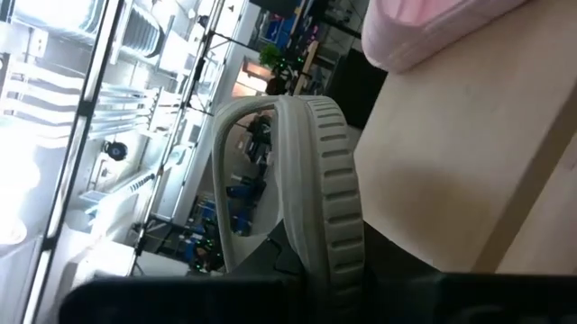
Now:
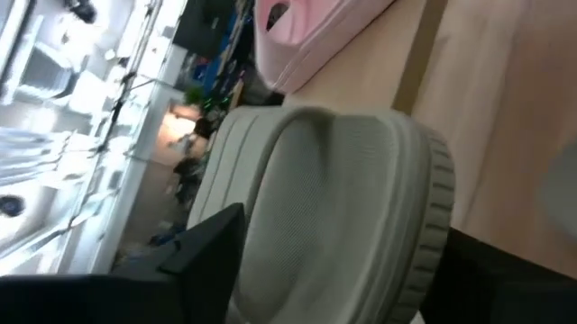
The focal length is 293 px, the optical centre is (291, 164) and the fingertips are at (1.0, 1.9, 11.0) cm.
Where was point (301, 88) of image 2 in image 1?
[411, 69]
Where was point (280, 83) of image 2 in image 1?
[388, 63]
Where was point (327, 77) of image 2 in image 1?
[448, 63]
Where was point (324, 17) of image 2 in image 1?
[459, 0]
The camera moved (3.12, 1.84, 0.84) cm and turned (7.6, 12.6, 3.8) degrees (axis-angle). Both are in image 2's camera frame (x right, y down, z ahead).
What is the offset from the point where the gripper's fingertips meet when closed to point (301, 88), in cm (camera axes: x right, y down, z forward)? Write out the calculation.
Same point in image 1: (411, 69)
Lens distortion: small
Without the rotation = (411, 69) rotated by (-7.6, -12.6, -3.8) degrees = (334, 110)
Shift in x = 334 - 301 = 33 px
Pixels from centre = 334 - 291 = 43 px
Depth = (focal length × move right - pixels from centre × move ahead) / shift = (293 × 3.12 - 43 × 0.84) / 33 = (914.16 - 36.12) / 33 = 878.04 / 33 = 26.6 cm
Right of the camera = (x - centre x) × depth / focal length = (301 - 291) × 26.6 / 293 = 0.9 cm
Down from the camera = (y - centre y) × depth / focal length = (88 - 164) × 26.6 / 293 = -6.9 cm
From the fingertips = (right, down, depth) - fingertips = (0.9, -6.9, 26.6) - (1.0, 1.9, 11.0) = (-0.1, -8.8, 15.6) cm
Would closing now pinch that exact spot? no
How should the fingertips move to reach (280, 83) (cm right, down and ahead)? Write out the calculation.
Same point in image 1: (388, 63)
Lens distortion: small
Without the rotation = (388, 63) rotated by (-7.6, -12.6, -3.8) degrees = (313, 105)
Shift in x = 313 - 280 = 33 px
Pixels from centre = 313 - 291 = 22 px
Depth = (focal length × move right - pixels from centre × move ahead) / shift = (293 × 3.12 - 22 × 0.84) / 33 = (914.16 - 18.48) / 33 = 895.68 / 33 = 27.1 cm
Right of the camera = (x - centre x) × depth / focal length = (280 - 291) × 27.1 / 293 = -1.0 cm
Down from the camera = (y - centre y) × depth / focal length = (83 - 164) × 27.1 / 293 = -7.5 cm
From the fingertips = (right, down, depth) - fingertips = (-1.0, -7.5, 27.1) - (1.0, 1.9, 11.0) = (-2.0, -9.4, 16.1) cm
Would closing now pinch that exact spot? no
